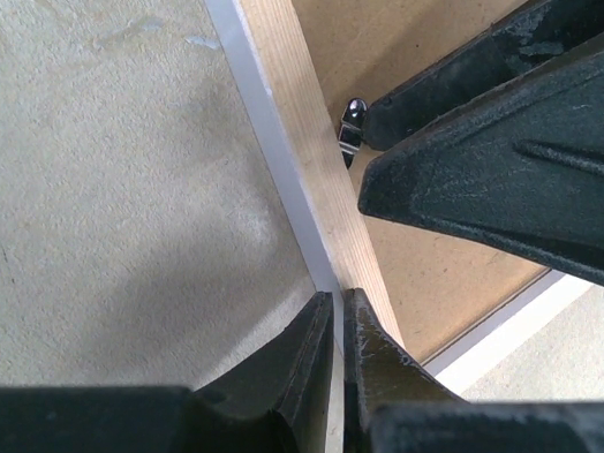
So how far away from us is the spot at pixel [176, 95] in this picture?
13.7cm.
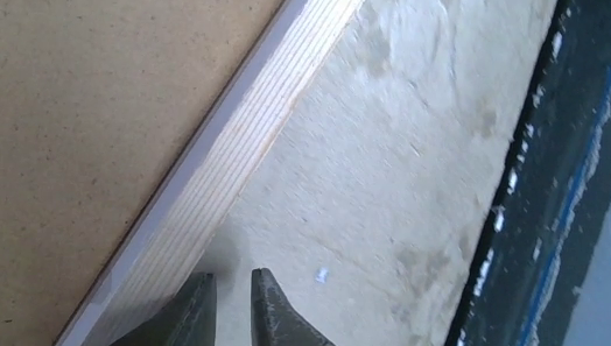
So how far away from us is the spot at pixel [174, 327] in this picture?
9.3cm.
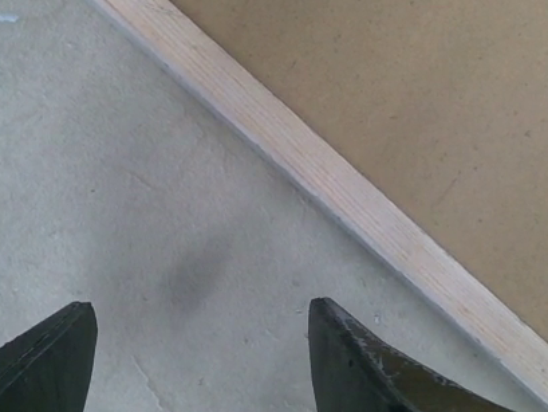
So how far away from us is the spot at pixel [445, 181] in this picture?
20.6cm.
